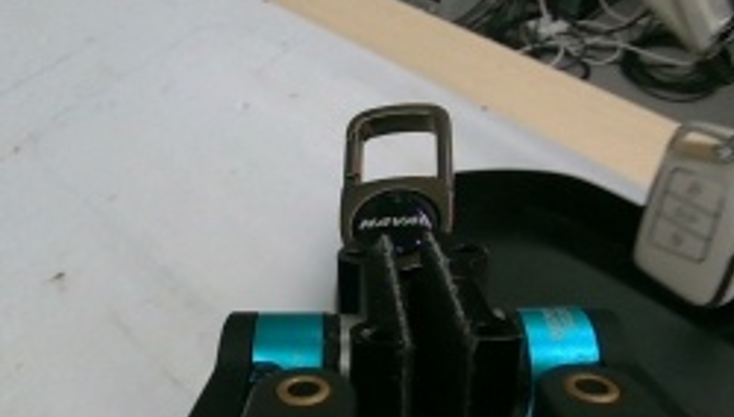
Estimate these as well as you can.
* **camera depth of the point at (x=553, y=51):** 141.4 cm.
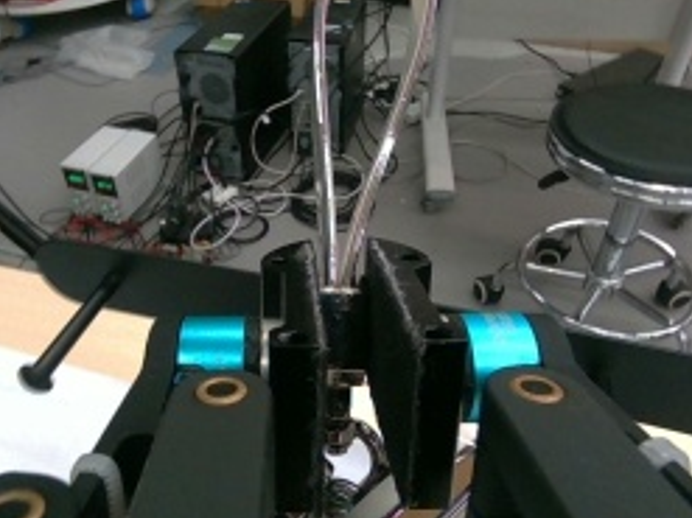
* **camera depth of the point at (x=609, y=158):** 91.5 cm.
